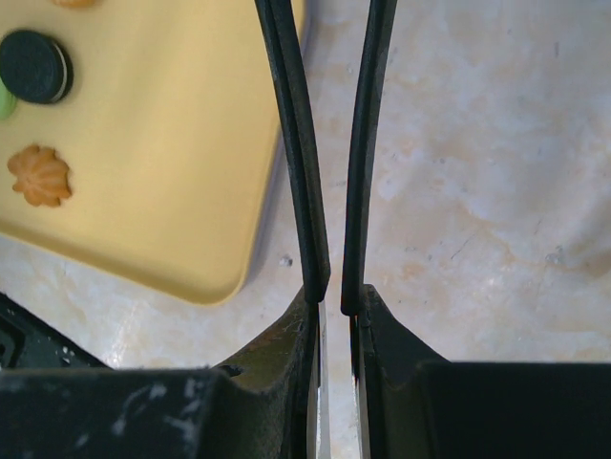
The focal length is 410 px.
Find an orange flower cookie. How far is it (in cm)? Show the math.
Pixel: (40, 171)
Edge pixels: (19, 152), (60, 200)
Size in pixels = √((60 - 19)² + (200 - 152)²) = 63 px
True size ≈ 4.2 cm
Distance = focal length · true size / size in pixels = 410 · 4.2 / 63 = 27.3 cm
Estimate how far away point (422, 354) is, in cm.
8.4
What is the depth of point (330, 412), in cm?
30.3
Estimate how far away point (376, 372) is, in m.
0.07
